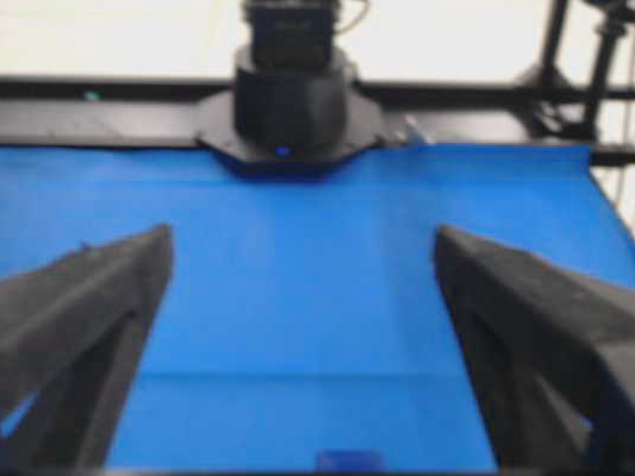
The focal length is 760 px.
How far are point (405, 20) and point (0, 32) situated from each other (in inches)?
65.86

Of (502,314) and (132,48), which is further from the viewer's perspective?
(132,48)

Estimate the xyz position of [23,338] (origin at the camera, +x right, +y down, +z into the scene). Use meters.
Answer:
(-0.039, 0.013, 0.098)

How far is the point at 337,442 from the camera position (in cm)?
48.6

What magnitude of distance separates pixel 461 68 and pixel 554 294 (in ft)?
8.689

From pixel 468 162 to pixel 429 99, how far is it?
0.184 m

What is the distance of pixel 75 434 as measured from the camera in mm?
127

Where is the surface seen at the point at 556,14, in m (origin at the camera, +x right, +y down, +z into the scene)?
(0.280, -0.261, 0.887)

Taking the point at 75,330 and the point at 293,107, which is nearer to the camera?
the point at 75,330

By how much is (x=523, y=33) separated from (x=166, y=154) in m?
2.492

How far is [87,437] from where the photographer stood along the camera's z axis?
12.6 cm

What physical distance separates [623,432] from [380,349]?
1.553 feet

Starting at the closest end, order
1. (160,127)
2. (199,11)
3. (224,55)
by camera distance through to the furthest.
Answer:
(160,127), (224,55), (199,11)

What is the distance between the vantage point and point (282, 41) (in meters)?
0.739

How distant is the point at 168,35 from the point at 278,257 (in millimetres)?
2643

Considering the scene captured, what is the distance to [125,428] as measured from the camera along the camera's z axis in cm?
48.6

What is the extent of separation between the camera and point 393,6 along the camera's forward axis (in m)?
3.205

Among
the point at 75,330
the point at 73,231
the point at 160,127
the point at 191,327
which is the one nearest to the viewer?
the point at 75,330

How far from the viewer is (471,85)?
0.932 metres

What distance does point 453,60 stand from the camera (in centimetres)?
270.4

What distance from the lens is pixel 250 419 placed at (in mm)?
498

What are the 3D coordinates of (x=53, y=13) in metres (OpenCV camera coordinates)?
(-1.170, -0.994, 3.284)

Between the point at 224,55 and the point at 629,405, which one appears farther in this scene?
the point at 224,55
